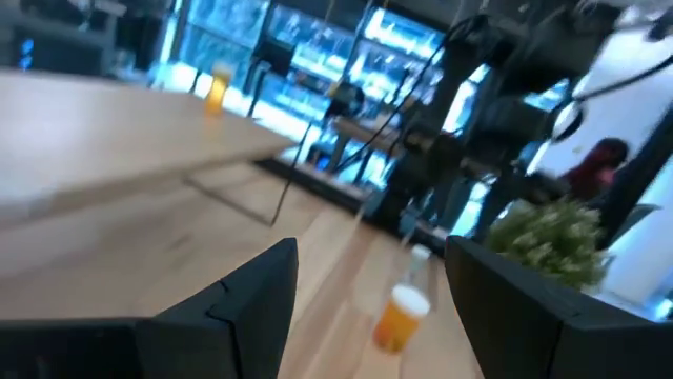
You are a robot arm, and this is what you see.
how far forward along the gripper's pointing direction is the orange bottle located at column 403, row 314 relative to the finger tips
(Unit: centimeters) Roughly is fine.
21 cm along the approach axis.
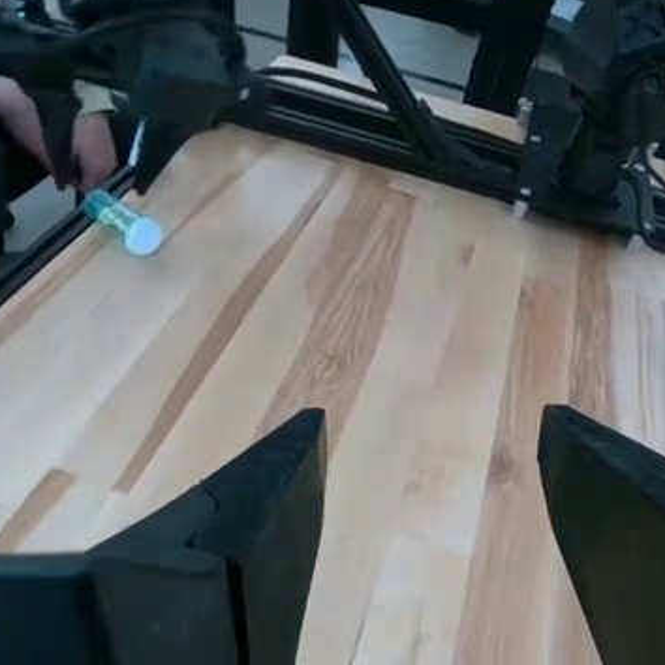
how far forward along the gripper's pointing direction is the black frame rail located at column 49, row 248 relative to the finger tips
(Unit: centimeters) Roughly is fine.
32 cm along the approach axis.
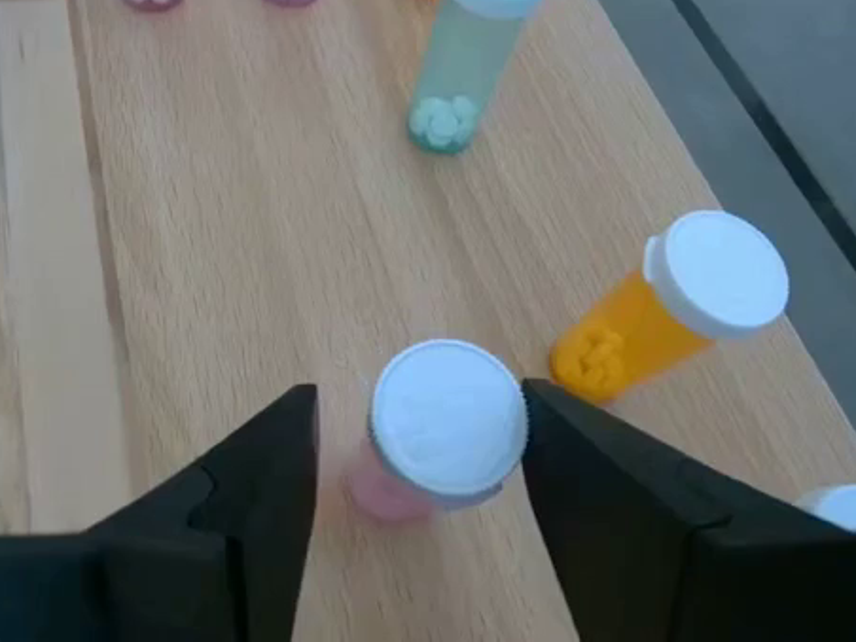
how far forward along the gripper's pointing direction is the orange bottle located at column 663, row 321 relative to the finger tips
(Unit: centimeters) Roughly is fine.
2 cm along the approach axis.
